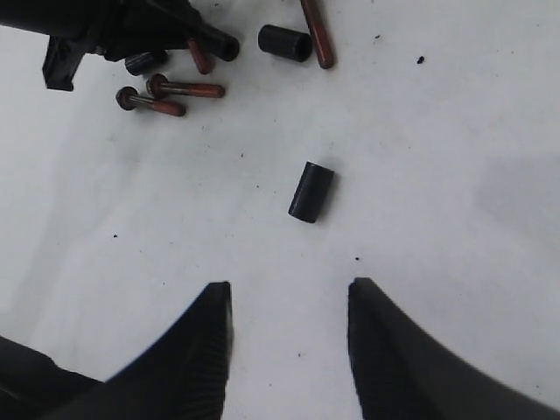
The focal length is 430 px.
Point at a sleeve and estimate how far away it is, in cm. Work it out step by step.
Pixel: (311, 192)
Edge pixels: (301, 219), (322, 166)
Span in pixels = sqrt((322 - 301)^2 + (219 - 166)^2) = 57 px
Actual span: about 3.4 cm
Distance = focal length * actual span / span in pixels = 430 * 3.4 / 57 = 25.6 cm
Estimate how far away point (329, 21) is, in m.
0.28
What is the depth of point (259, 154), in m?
0.30
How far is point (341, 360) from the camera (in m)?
0.25
